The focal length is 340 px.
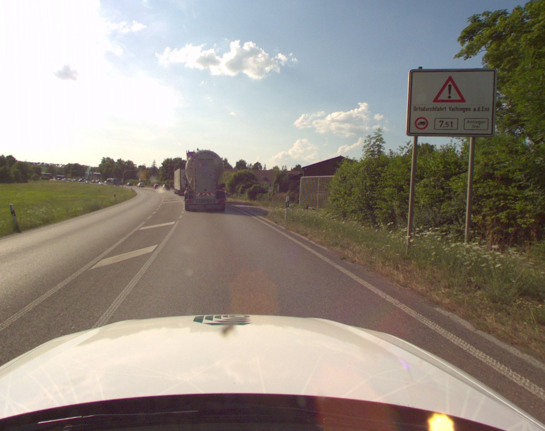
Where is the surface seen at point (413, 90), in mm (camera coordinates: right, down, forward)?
(2626, -2398, 6990)

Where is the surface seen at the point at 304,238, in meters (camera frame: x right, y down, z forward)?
(0.81, 0.64, 10.40)

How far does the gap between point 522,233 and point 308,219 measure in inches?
240

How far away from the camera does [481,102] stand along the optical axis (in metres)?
7.01

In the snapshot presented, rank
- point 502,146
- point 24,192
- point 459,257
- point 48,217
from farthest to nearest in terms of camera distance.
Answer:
point 24,192, point 48,217, point 502,146, point 459,257

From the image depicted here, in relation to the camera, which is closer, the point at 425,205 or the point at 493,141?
the point at 493,141

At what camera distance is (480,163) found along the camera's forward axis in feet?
29.8

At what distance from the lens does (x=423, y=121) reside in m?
7.02

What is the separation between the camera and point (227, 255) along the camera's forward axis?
7.63 meters

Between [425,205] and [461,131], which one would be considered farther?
[425,205]

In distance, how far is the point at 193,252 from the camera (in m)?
7.86

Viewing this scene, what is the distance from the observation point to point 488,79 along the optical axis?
6.96 metres

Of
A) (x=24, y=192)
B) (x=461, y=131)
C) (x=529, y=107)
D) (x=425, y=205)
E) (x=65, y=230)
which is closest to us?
(x=461, y=131)

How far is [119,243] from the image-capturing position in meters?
9.00

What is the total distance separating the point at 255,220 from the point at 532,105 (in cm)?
1033

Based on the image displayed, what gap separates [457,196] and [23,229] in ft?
48.2

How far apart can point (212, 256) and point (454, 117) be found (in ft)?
18.1

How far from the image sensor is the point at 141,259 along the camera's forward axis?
6944 mm

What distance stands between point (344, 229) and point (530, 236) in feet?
13.1

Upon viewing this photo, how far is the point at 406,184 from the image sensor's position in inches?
481

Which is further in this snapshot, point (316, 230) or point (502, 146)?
point (316, 230)

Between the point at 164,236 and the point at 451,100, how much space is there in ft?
25.9

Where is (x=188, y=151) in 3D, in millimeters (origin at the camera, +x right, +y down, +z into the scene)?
(-5269, -3860, 20306)
